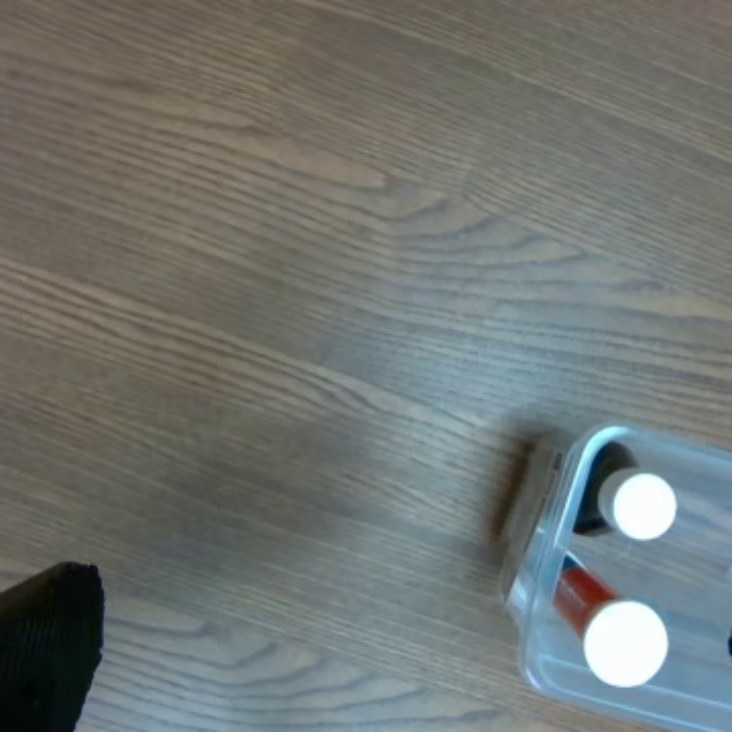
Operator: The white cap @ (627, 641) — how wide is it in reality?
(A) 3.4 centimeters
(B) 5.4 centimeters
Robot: A
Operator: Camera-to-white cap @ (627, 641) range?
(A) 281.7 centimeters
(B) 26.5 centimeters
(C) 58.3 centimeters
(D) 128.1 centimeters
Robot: B
